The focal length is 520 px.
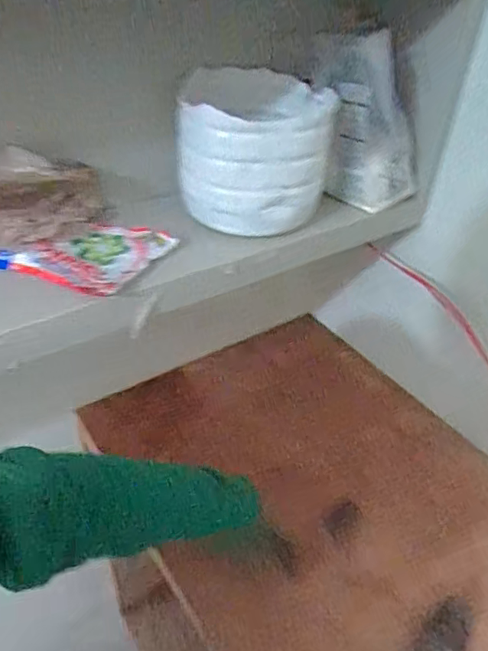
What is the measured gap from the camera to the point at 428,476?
2.432ft

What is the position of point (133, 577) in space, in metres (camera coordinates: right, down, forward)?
(-0.264, 0.601, 1.247)

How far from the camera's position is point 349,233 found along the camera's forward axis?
66.4cm

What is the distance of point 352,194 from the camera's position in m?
0.652

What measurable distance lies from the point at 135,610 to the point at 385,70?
122.9 cm

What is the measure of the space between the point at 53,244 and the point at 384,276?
554mm

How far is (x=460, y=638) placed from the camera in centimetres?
54.2

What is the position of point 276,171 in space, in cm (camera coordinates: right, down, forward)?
(3.4, -15.9, 54.3)

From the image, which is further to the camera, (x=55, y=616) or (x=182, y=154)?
(x=55, y=616)

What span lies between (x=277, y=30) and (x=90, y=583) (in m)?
1.218

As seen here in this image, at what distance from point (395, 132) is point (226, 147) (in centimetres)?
22.3

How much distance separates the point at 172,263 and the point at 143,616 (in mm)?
1027

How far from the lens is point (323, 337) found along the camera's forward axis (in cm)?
91.8

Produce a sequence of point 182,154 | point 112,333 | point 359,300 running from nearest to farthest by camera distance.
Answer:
1. point 112,333
2. point 182,154
3. point 359,300

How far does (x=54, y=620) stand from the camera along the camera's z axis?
1.213 metres

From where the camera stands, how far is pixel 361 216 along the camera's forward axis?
0.666 metres

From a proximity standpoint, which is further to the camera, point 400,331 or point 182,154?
point 400,331

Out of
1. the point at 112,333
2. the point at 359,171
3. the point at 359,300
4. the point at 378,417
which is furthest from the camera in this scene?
the point at 359,300

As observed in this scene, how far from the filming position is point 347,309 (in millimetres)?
952

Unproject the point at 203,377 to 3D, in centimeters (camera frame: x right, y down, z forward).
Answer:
(-6.4, 8.3, 83.0)

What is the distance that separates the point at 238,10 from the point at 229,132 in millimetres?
109

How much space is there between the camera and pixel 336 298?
3.079 feet

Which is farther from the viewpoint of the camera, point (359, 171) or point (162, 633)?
point (162, 633)
